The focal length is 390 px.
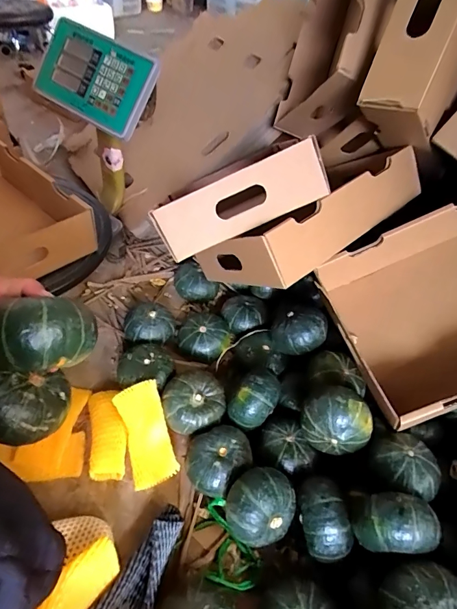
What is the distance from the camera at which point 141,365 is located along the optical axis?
62.6cm

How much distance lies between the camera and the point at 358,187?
587 millimetres

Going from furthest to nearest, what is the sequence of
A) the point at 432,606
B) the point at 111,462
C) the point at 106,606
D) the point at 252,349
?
the point at 252,349 → the point at 111,462 → the point at 106,606 → the point at 432,606

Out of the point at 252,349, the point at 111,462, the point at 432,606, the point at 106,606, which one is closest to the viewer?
the point at 432,606

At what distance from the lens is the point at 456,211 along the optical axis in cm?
59.2

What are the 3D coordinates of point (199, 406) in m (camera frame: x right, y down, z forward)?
(-0.043, 0.153, 0.581)

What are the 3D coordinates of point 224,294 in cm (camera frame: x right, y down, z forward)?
(-0.9, -2.1, 82.4)

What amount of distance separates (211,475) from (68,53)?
2.652ft

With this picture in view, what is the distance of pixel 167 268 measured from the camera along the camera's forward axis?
2.847 feet

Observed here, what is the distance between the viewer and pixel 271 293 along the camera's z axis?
77.3 centimetres

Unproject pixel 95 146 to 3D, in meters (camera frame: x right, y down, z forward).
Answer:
(-0.370, -0.439, 1.078)

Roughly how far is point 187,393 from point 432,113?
54.0cm

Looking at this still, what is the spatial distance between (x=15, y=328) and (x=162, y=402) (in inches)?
12.20

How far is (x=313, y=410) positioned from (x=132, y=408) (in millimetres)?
269

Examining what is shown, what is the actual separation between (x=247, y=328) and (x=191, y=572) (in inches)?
15.17

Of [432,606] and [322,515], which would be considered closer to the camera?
[432,606]

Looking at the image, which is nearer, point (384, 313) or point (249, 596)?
point (249, 596)

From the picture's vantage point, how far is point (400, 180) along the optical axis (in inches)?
23.95

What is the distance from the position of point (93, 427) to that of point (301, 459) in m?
0.311

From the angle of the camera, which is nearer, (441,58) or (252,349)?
(441,58)

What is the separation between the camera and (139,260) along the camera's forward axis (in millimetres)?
889

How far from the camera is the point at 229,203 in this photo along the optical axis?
22.60 inches

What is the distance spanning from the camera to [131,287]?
0.824 m
